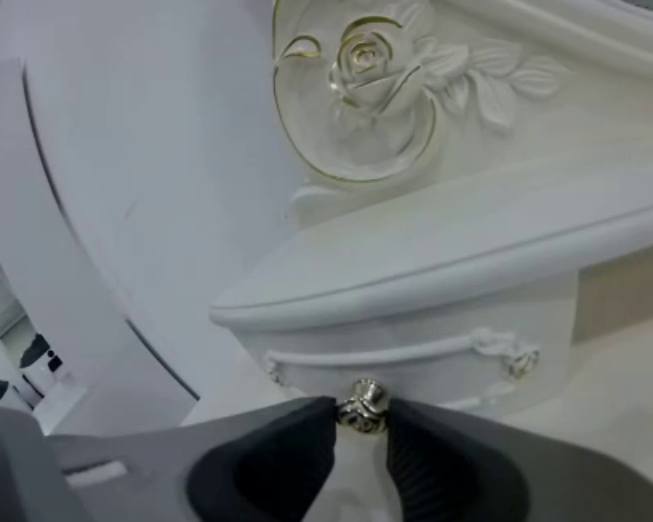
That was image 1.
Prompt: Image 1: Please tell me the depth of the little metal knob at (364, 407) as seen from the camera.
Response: About 97 millimetres.

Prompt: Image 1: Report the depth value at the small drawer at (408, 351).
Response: Estimated at 93 millimetres.

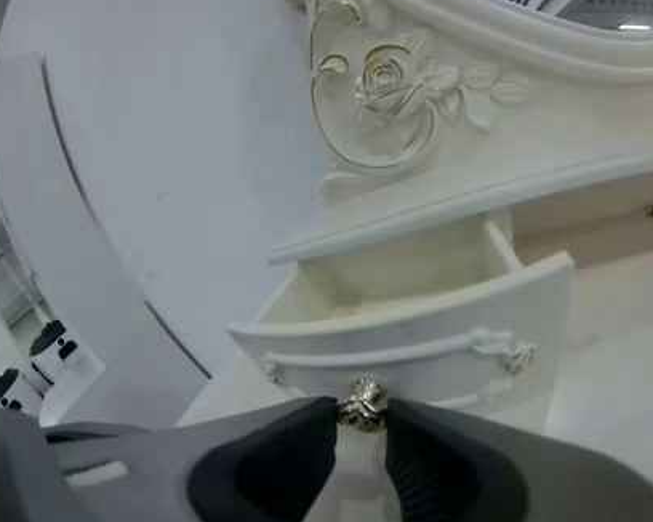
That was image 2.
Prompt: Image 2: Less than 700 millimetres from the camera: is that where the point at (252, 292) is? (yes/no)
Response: yes

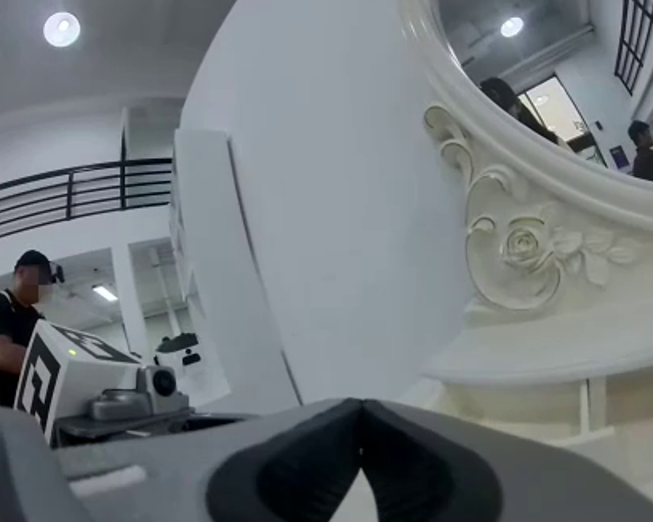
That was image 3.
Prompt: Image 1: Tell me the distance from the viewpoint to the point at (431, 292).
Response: Its depth is about 66 millimetres.

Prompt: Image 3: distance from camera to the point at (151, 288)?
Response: The depth is 4186 millimetres.

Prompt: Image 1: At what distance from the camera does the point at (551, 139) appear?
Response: The camera is 118 millimetres from the point at (551, 139).

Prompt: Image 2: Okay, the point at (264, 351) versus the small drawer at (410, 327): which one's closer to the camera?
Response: The small drawer at (410, 327) is nearer the lens.

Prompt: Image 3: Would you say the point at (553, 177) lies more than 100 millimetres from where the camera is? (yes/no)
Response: yes

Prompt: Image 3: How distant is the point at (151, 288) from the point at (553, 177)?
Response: Just about 5414 millimetres.

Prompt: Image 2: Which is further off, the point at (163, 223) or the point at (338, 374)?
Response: I'd go with the point at (163, 223).

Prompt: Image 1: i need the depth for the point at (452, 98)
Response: Roughly 138 millimetres.

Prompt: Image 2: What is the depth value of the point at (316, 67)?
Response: Roughly 218 millimetres.

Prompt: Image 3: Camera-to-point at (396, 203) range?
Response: Estimated at 432 millimetres.

